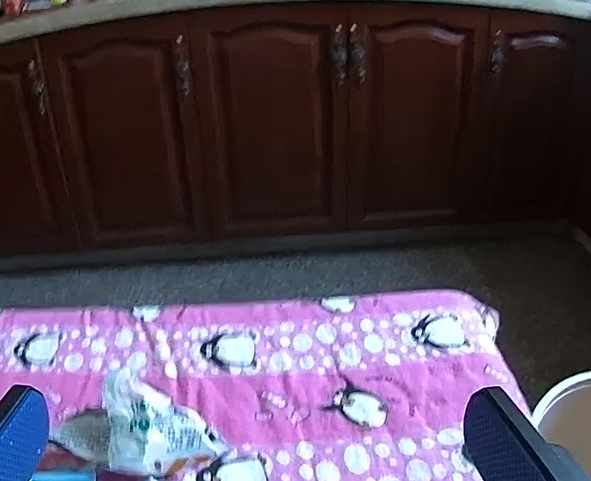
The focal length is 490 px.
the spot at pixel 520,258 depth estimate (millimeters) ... 1487
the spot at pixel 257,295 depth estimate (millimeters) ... 1368
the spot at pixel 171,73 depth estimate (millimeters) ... 1194
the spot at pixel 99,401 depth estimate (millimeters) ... 378
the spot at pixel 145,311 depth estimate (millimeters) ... 484
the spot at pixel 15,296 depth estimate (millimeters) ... 1339
